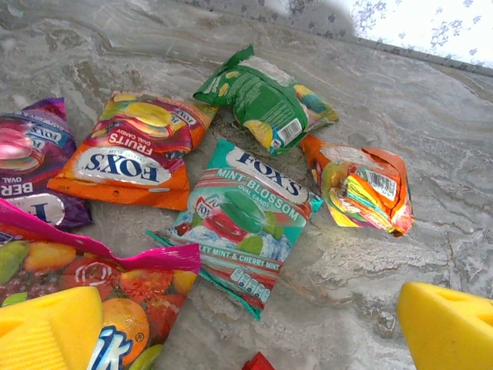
Q1. A point further along the ray from the crumpled orange packet near (362, 188) past the teal packet near (246, 216) lies on which side of the teal packet near (246, 216), right or left?
A1. left

Q2. To give the teal packet near (246, 216) more sideways clearance from the crumpled orange packet near (362, 188), which way should the teal packet near (246, 216) be slid in the image, right or left?
A2. left

